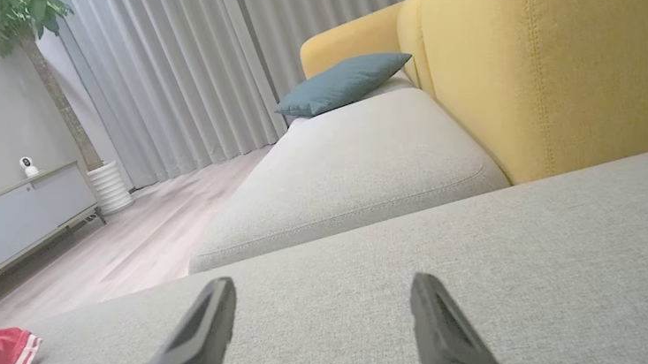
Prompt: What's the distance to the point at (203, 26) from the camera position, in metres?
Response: About 3.790 m.

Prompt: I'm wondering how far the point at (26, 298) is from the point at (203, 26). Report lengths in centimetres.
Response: About 256.8 cm.

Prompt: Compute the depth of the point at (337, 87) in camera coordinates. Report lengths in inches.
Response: About 69.8 in.

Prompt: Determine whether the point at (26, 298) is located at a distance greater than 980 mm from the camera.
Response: Yes.

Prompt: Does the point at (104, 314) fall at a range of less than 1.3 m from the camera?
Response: Yes.

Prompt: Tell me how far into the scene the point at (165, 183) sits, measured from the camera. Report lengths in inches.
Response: About 158.0 in.

